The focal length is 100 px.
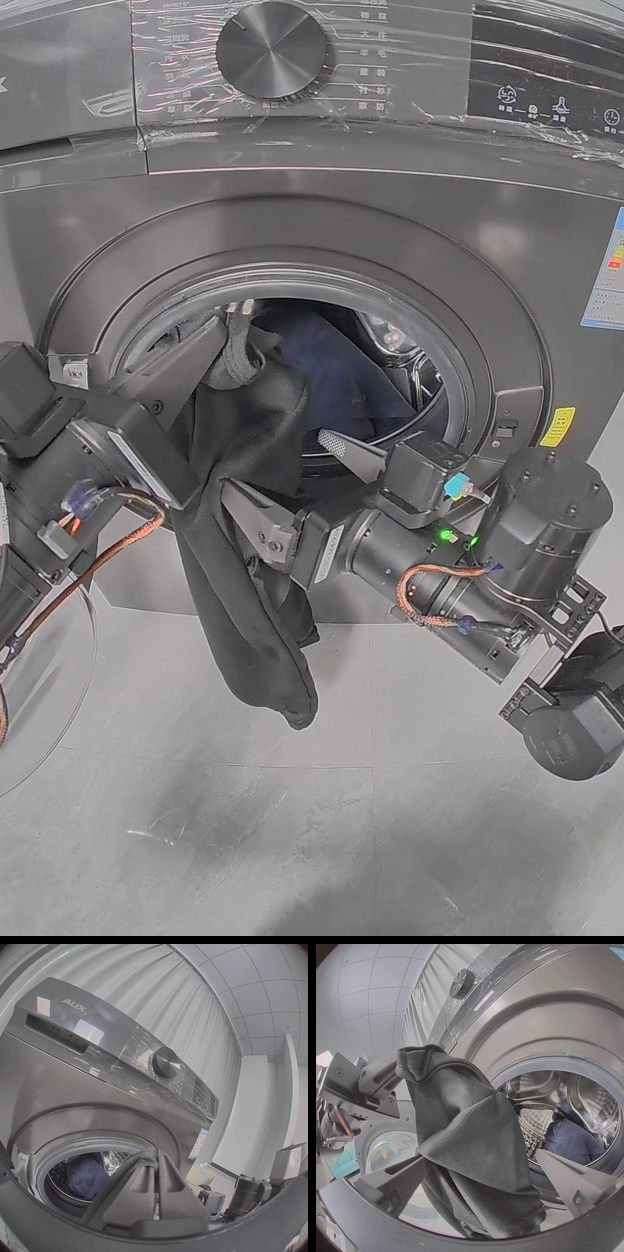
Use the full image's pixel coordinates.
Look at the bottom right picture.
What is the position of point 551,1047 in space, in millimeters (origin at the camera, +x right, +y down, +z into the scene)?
(95, -61, 93)

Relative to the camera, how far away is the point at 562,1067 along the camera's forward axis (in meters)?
0.087

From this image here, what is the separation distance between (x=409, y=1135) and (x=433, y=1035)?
0.283 metres

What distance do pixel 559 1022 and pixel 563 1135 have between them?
348 millimetres

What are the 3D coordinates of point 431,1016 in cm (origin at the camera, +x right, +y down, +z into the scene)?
(-56.7, -110.8, 117.5)

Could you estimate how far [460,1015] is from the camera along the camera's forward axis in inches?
6.27

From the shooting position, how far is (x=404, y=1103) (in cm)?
27.1

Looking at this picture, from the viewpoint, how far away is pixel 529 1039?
0.109 m

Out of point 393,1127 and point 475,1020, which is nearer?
point 475,1020

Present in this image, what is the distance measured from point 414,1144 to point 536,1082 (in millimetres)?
474

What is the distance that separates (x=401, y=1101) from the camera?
27.5cm

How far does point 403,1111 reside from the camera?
0.259 meters

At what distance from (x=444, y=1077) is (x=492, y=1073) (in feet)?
0.360

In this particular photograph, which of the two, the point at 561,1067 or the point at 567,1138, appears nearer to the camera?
the point at 561,1067

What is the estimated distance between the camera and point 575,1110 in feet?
0.862

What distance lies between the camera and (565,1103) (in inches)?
11.32

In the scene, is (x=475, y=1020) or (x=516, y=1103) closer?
(x=475, y=1020)
